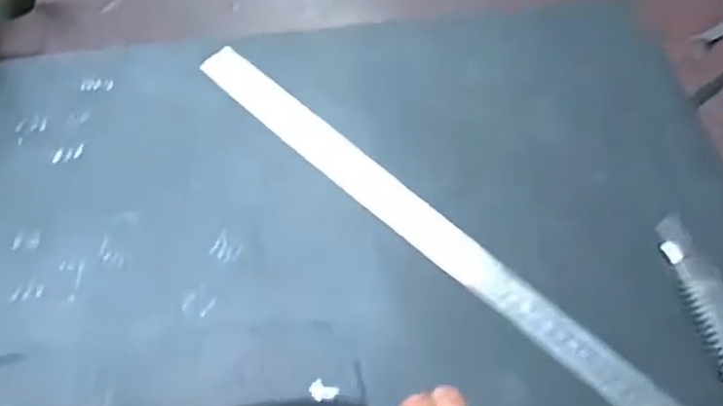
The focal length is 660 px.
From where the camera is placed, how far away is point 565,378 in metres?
0.449

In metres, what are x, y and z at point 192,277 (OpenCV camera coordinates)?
(-0.127, 0.056, 0.502)

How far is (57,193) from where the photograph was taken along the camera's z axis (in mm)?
542

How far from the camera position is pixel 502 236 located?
1.857 feet

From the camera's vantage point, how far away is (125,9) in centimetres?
66.9

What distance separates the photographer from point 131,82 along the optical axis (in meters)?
0.596

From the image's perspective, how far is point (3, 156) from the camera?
22.23 inches

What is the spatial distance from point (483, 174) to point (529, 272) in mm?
95

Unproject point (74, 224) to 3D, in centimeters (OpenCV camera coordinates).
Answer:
(-23.0, 1.6, 52.9)

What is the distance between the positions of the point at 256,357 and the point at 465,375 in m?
0.145

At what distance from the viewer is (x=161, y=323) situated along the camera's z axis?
48.2cm

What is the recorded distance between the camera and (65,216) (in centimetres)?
53.3

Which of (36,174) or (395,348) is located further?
(36,174)

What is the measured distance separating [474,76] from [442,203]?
13.3cm

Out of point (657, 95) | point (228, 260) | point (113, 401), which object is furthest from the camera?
point (657, 95)

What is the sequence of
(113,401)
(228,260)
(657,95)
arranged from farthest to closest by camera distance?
(657,95) > (228,260) > (113,401)

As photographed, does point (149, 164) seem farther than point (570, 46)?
No

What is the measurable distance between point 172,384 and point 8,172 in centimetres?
24.4

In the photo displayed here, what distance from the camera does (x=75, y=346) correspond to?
1.577ft

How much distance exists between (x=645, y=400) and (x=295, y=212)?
278 mm

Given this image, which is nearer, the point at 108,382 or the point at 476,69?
the point at 108,382

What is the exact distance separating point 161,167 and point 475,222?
0.269 metres

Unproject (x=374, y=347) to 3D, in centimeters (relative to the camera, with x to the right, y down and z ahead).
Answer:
(0.9, 10.1, 47.9)
